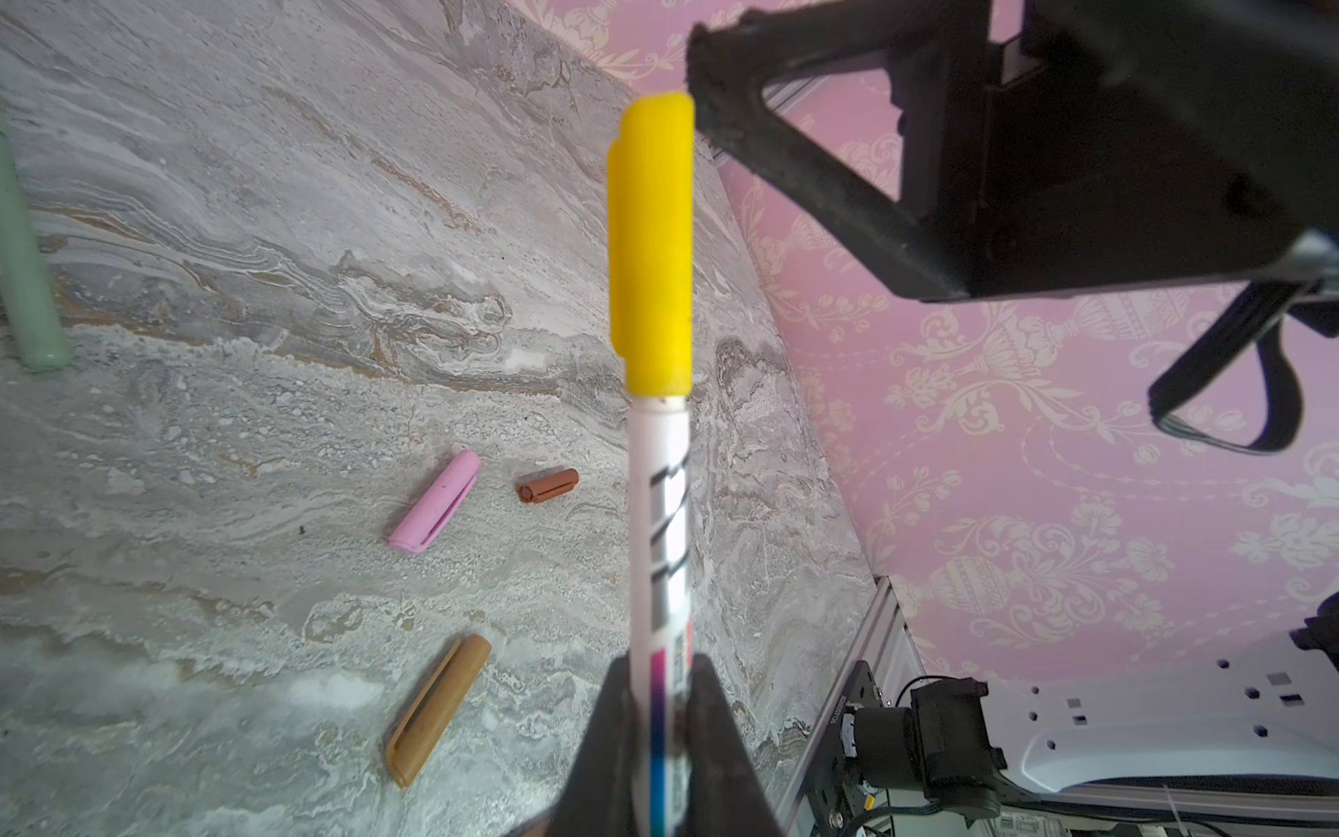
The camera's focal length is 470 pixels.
The horizontal direction the yellow cap at (653, 146) must move in the image to reach the pink cap at (425, 521) is left.
Pushing the pink cap at (425, 521) to the yellow cap at (653, 146) moves it, in depth from the camera, closer
toward the brown cap at (541, 489), the camera-relative depth direction for the yellow cap at (653, 146): farther
